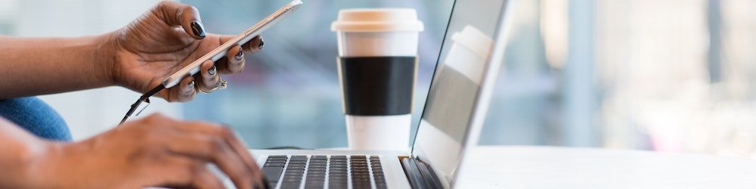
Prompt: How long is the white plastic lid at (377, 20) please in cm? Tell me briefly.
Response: About 9.2 cm.

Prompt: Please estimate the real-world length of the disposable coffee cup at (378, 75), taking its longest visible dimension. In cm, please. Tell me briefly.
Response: About 14.2 cm.

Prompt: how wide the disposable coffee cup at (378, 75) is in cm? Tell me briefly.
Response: 7.8 cm or so.

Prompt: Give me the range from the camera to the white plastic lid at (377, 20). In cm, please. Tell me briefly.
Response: Looks like 115.4 cm.

